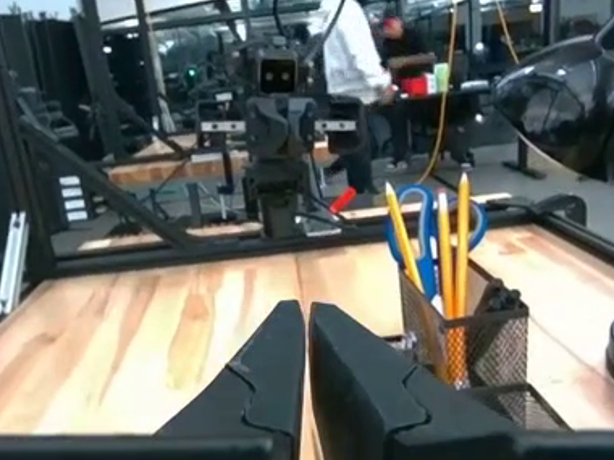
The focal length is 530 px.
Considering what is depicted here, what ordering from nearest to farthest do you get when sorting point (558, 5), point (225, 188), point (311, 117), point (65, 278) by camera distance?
1. point (311, 117)
2. point (65, 278)
3. point (225, 188)
4. point (558, 5)

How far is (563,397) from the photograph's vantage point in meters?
0.40

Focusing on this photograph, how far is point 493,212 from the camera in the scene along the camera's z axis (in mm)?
813

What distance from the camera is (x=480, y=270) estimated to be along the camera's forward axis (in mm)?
388

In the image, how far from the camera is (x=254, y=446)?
34mm

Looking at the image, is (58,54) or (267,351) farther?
(58,54)

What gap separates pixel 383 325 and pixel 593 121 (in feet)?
0.83

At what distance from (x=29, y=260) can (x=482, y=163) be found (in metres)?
4.54

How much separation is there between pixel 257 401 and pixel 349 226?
0.72 meters

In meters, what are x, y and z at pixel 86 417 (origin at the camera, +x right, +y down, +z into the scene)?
(-0.181, 0.154, 0.414)

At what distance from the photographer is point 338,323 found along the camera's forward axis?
0.308 feet

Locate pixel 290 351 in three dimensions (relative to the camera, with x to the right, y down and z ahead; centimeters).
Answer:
(-0.3, 1.9, 8.1)

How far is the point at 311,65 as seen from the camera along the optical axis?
1.993 ft

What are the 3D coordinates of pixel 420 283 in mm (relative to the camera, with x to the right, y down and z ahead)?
(81, 39, 388)

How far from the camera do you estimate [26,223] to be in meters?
0.72

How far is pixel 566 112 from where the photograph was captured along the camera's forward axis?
16.19 inches

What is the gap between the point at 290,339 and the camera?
85 mm

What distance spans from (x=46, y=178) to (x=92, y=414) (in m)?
0.43

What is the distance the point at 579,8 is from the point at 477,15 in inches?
29.27

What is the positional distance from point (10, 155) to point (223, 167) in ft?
3.36

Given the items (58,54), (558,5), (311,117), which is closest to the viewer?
(311,117)

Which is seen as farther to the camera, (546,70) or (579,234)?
(579,234)
